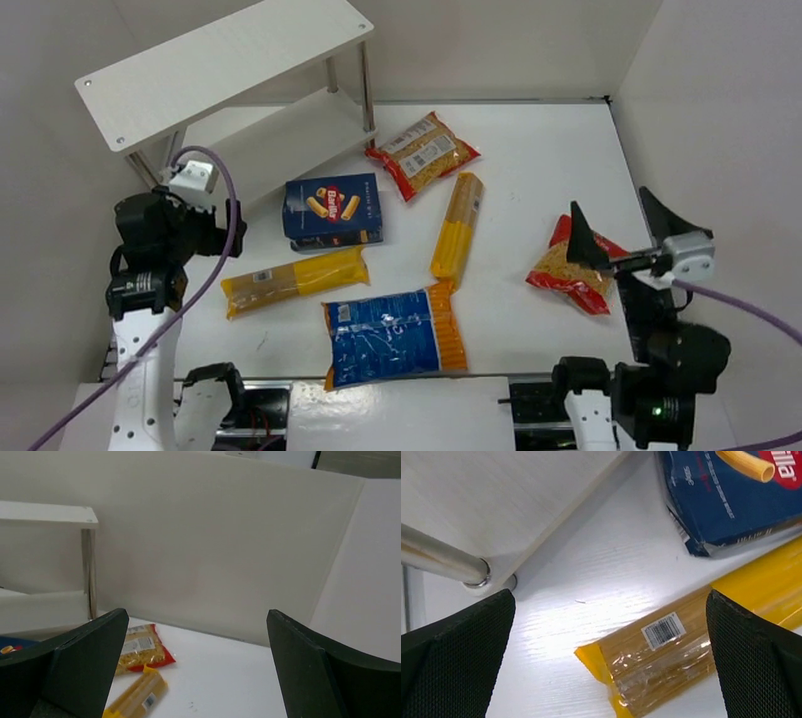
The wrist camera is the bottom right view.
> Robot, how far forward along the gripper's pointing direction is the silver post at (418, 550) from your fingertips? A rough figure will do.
Approximately 53 millimetres
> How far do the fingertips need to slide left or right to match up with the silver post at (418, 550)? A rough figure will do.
123 millimetres to the left
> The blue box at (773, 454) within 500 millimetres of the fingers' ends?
Yes
